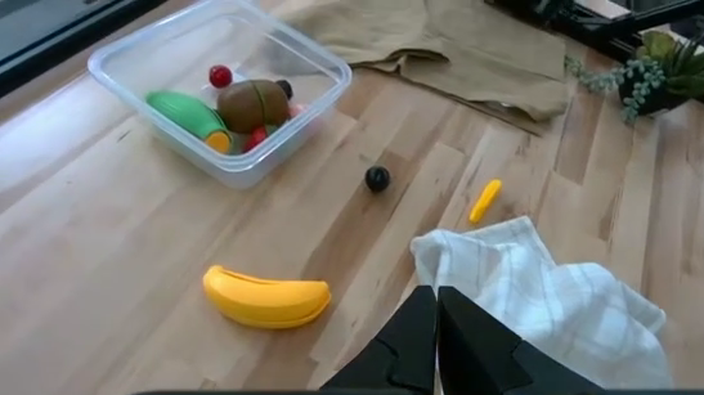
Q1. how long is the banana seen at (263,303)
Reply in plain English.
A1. The true length of the banana seen at (263,303), not its pixel size, is 3.5 inches.

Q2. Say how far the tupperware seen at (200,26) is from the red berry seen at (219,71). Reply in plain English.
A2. A straight line from the tupperware seen at (200,26) to the red berry seen at (219,71) would be 2.0 inches long.

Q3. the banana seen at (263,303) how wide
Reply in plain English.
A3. The span of the banana seen at (263,303) from edge to edge is 1.4 inches.

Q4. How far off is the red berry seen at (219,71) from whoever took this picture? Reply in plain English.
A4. Measured from the camera, the red berry seen at (219,71) is 16.6 inches away.

